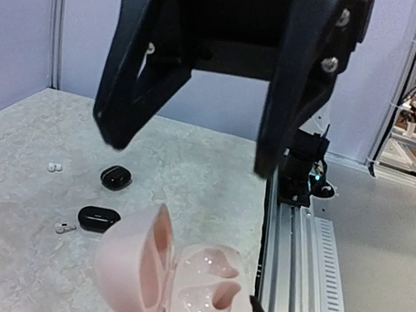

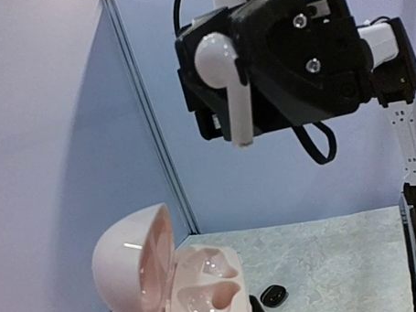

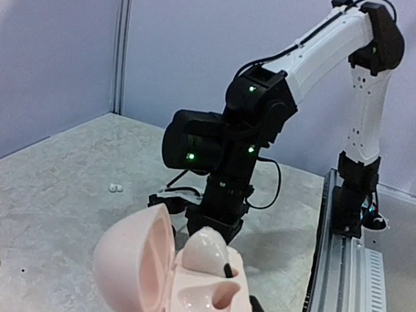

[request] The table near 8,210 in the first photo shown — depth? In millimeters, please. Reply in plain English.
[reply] The distance from the camera to the table near 8,210 in the first photo shown is 424 mm.
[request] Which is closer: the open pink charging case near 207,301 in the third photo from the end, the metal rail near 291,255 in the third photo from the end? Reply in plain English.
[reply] Of the open pink charging case near 207,301 in the third photo from the end and the metal rail near 291,255 in the third photo from the end, the shallower in depth is the open pink charging case.
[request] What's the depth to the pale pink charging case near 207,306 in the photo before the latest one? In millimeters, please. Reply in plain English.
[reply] By my estimate, the pale pink charging case near 207,306 in the photo before the latest one is 69 mm from the camera.
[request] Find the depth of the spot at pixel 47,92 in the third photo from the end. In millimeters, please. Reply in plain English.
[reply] The z-distance from the camera to the spot at pixel 47,92 in the third photo from the end is 849 mm.
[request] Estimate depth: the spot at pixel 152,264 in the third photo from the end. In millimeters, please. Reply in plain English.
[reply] The spot at pixel 152,264 in the third photo from the end sits 74 mm from the camera.
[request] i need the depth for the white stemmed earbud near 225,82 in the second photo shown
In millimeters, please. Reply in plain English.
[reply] By my estimate, the white stemmed earbud near 225,82 in the second photo shown is 127 mm from the camera.
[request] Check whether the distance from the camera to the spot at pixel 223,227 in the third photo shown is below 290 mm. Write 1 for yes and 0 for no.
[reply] 0
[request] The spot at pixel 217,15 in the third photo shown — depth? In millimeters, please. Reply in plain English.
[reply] The depth at the spot at pixel 217,15 in the third photo shown is 820 mm.
